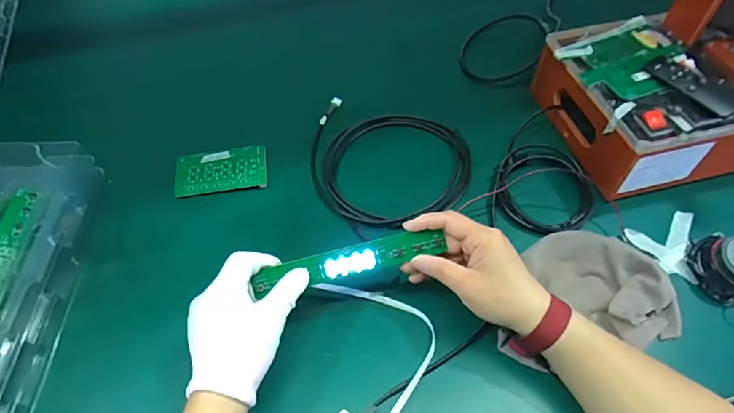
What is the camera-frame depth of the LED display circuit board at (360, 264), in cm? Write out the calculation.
Opposite edges: (253, 296), (447, 246)
Physical size across the view ~ 18.3 cm
Size in the image = sqrt((447 - 253)**2 + (296 - 246)**2) = 200 px
Focal length ~ 460 px
Depth = focal length * physical size / size in the image = 460 * 18.3 / 200 = 42.1 cm
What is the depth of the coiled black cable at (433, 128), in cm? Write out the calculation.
Opposite edges: (311, 149), (468, 187)
Physical size across the view ~ 19.3 cm
Size in the image = sqrt((468 - 311)**2 + (187 - 149)**2) = 162 px
Depth = focal length * physical size / size in the image = 460 * 19.3 / 162 = 54.8 cm
